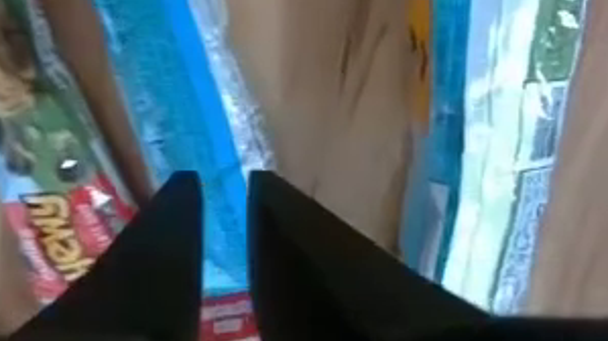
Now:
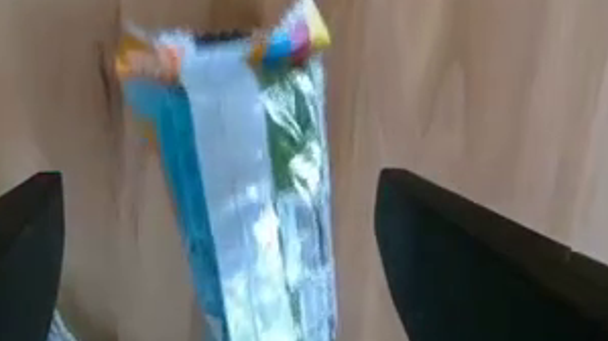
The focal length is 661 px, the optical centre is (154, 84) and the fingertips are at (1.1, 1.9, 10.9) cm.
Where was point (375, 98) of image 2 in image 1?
out of view
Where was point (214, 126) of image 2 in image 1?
[492, 9]
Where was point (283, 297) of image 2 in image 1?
[509, 179]
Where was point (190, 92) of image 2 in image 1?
out of view
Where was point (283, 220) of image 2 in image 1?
[526, 105]
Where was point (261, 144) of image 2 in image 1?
[528, 32]
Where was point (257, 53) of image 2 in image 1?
out of view
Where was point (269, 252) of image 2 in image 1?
[508, 133]
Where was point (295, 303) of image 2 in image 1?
[517, 188]
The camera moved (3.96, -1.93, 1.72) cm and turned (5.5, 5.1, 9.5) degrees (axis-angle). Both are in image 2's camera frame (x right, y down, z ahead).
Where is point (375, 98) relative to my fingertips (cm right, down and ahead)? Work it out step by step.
In image 1: out of view, so can't triangulate
Depth by eye ≈ 13.2 cm
Right of the camera = (x − centre x) × depth / focal length = (375 − 154) × 13.2 / 661 = 4.4 cm
Down from the camera = (y − centre y) × depth / focal length = (98 − 84) × 13.2 / 661 = 0.3 cm
Offset = (right, down, depth) − fingertips = (4.4, 0.3, 13.2) − (1.1, 1.9, 10.9) = (3.3, -1.6, 2.3) cm
If I closed now, would that point be between the fingertips? no
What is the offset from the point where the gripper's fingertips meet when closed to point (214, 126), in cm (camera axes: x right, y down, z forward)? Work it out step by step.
In image 1: (492, 9)
Lens distortion: small
Without the rotation = (492, 9) rotated by (-5.5, -5.1, -9.5) degrees = (407, 27)
Disparity in x = 407 − 214 = 193 px
Pixels from centre = 407 − 154 = 253 px
Depth = (focal length × move right − pixels from centre × move ahead) / disparity = (661 × 3.96 − 253 × 1.72) / 193 = (2617.56 − 435.16) / 193 = 2182.4 / 193 = 11.3 cm
Right of the camera = (x − centre x) × depth / focal length = (214 − 154) × 11.3 / 661 = 1.0 cm
Down from the camera = (y − centre y) × depth / focal length = (126 − 84) × 11.3 / 661 = 0.7 cm
Offset = (right, down, depth) − fingertips = (1.0, 0.7, 11.3) − (1.1, 1.9, 10.9) = (-0.1, -1.2, 0.4) cm
If I closed now, would that point be between the fingertips? maybe
